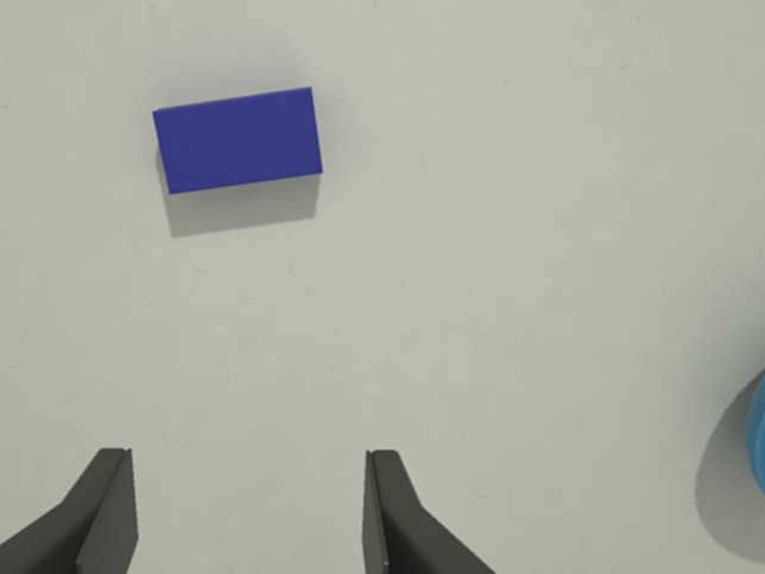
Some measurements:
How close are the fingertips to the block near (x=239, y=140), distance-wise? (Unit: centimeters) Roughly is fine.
Approx. 24 centimeters
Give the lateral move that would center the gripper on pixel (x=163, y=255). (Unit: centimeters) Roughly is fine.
Left 7 centimeters
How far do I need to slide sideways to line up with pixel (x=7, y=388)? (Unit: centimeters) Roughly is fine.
Left 17 centimeters
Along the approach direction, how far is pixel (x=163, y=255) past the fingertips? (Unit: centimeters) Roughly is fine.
Approx. 26 centimeters
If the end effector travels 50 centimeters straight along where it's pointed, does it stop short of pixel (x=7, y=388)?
No
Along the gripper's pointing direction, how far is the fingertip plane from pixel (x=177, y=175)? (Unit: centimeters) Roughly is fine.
Approx. 23 centimeters
